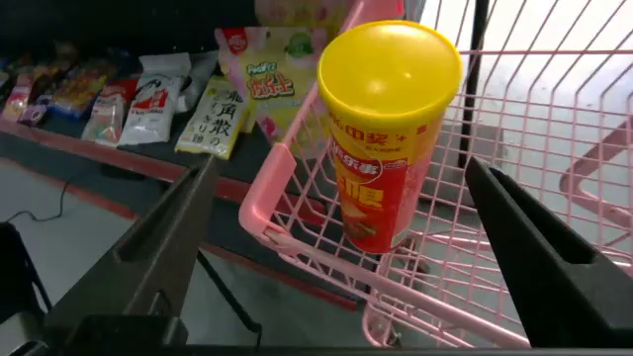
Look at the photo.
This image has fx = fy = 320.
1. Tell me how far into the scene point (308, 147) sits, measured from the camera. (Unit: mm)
519 mm.
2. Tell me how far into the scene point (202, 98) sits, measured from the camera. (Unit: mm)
665 mm.
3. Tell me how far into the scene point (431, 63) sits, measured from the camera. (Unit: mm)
155 mm.
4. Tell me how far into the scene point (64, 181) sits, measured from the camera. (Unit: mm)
1345 mm.
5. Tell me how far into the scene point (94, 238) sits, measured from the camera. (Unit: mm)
1248 mm.
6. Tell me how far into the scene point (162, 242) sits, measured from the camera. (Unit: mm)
79 mm.
